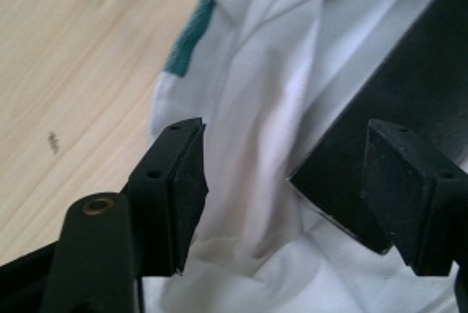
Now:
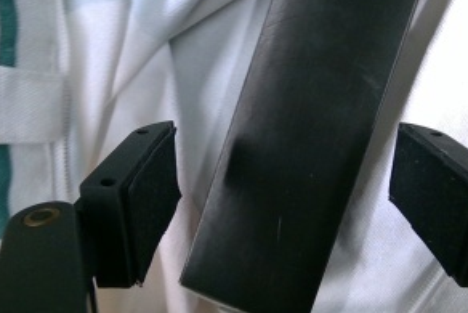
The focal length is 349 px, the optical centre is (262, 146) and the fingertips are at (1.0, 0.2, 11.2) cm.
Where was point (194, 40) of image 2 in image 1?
[338, 5]
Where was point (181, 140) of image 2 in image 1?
[306, 80]
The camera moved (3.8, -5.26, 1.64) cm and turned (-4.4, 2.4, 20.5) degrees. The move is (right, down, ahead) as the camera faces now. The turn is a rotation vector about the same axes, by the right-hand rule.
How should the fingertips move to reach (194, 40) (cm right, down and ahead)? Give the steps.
Match in image 1: (338, 5)
Lens distortion: small
Without the rotation = (338, 5) rotated by (4.4, -2.4, -20.5) degrees = (265, -42)
Disparity in y = -42 - 40 = -82 px
Pixels from centre = -42 - 146 = -188 px
Depth = (focal length * move down - pixels from centre * move ahead) / disparity = (349 * (-5.26) - (-188) * 1.64) / (-82) = (-1835.74 - (-308.32)) / (-82) = -1527.42 / (-82) = 18.6 cm
Right of the camera = (x - centre x) * depth / focal length = (194 - 262) * 18.6 / 349 = -3.6 cm
Down from the camera = (y - centre y) * depth / focal length = (40 - 146) * 18.6 / 349 = -5.6 cm
Offset = (right, down, depth) - fingertips = (-3.6, -5.6, 18.6) - (1.0, 0.2, 11.2) = (-4.6, -5.8, 7.4) cm
Would closing now pinch that exact spot? no
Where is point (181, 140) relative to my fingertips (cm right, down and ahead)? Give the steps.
Match in image 1: (306, 80)
Lens distortion: small
Without the rotation = (306, 80) rotated by (4.4, -2.4, -20.5) degrees = (261, 44)
Disparity in y = 44 - 140 = -96 px
Pixels from centre = 44 - 146 = -102 px
Depth = (focal length * move down - pixels from centre * move ahead) / disparity = (349 * (-5.26) - (-102) * 1.64) / (-96) = (-1835.74 - (-167.28)) / (-96) = -1668.46 / (-96) = 17.4 cm
Right of the camera = (x - centre x) * depth / focal length = (181 - 262) * 17.4 / 349 = -4.0 cm
Down from the camera = (y - centre y) * depth / focal length = (140 - 146) * 17.4 / 349 = -0.3 cm
Offset = (right, down, depth) - fingertips = (-4.0, -0.3, 17.4) - (1.0, 0.2, 11.2) = (-5.0, -0.5, 6.2) cm
Would closing now pinch that exact spot? no
